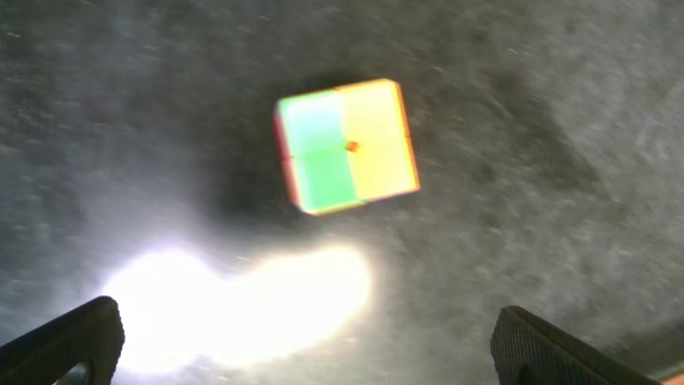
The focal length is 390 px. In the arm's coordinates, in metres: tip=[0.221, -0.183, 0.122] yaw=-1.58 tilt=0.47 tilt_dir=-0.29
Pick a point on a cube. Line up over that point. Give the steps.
Cube: pixel (347, 146)
Going straight down, the gripper lands at: (279, 234)
Gap right in the picture ≈ 0.026 m
Gap up in the picture ≈ 0.047 m
Picture right, in the arm's axes = (cos(yaw), sin(yaw)) = (cos(-1.58), sin(-1.58)) = (-0.009, -1.000)
Picture up, in the arm's axes = (-sin(yaw), cos(yaw)) = (1.000, -0.009)
Move = gap right × picture right + gap up × picture up = 0.026 × (-0.009, -1.000) + 0.047 × (1.000, -0.009) = (0.047, -0.026) m
Goal = tip + move = (0.221, -0.183) + (0.047, -0.026) = (0.268, -0.209) m
Distance to move = √(0.047² + (-0.026)²) = 0.054 m
Already lined up (within 0.02 m)? 0.054 ≥ 0.02, so no
